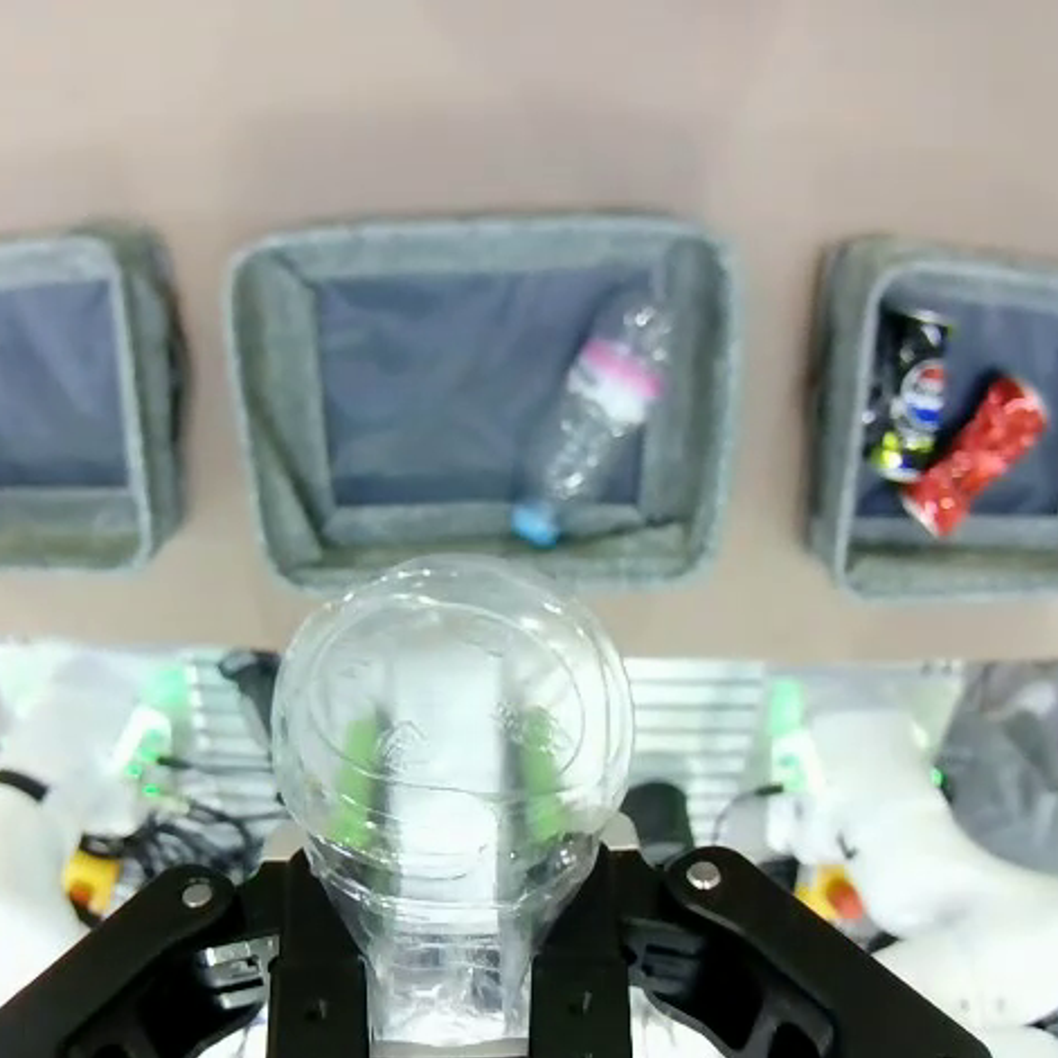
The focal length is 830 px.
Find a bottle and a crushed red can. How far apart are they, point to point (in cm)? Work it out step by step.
Bottle: at (620, 370), depth ≈ 45.8 cm
Crushed red can: at (1009, 422), depth ≈ 44.7 cm
Gap across the image ≈ 28.5 cm
Depth gap = 45.8 − 44.7 = 1.1 cm
Total distance = √(gap across the image² + depth gap²) = √(28.5² + 1.1²) = 28.5 cm
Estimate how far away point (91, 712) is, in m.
0.784
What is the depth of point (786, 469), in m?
0.530
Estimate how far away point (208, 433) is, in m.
0.561
